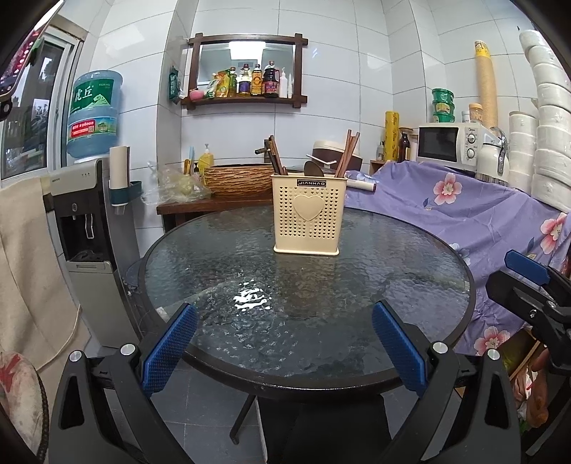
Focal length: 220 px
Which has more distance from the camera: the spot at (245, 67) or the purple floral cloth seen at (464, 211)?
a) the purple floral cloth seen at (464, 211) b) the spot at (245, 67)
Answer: b) the spot at (245, 67)
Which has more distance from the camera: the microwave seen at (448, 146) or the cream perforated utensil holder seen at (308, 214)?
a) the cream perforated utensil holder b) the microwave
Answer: b) the microwave
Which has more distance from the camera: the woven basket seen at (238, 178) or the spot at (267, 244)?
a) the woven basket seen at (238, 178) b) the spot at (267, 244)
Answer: a) the woven basket seen at (238, 178)
